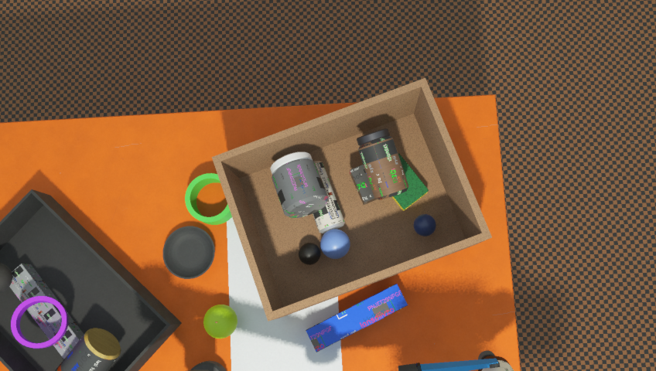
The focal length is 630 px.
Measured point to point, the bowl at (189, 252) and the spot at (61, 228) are 0.27 metres apart.
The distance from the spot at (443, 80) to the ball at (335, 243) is 1.15 metres.
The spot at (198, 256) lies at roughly 1.25 metres from the camera.
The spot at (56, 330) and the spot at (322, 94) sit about 1.24 metres from each other.
